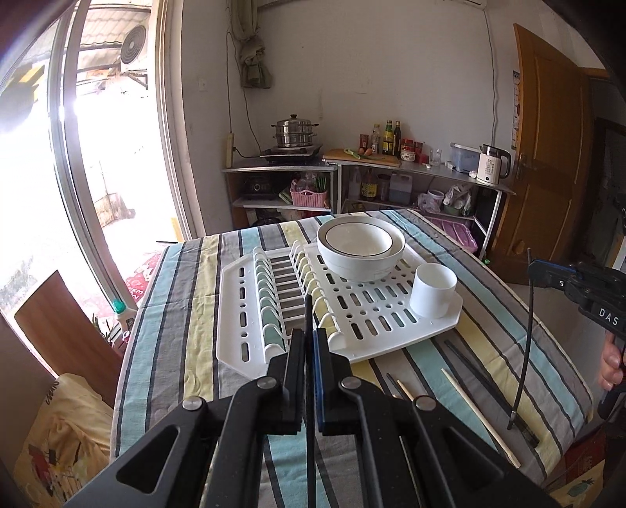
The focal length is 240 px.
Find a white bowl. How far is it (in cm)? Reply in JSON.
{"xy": [362, 247], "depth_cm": 43.6}
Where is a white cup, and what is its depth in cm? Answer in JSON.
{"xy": [435, 281], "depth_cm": 34.3}
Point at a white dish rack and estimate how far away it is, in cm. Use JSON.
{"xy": [368, 320], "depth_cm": 35.4}
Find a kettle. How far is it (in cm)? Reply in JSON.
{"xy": [490, 165], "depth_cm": 98.1}
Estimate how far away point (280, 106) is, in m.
1.482
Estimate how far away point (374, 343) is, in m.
0.315
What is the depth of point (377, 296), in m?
0.394
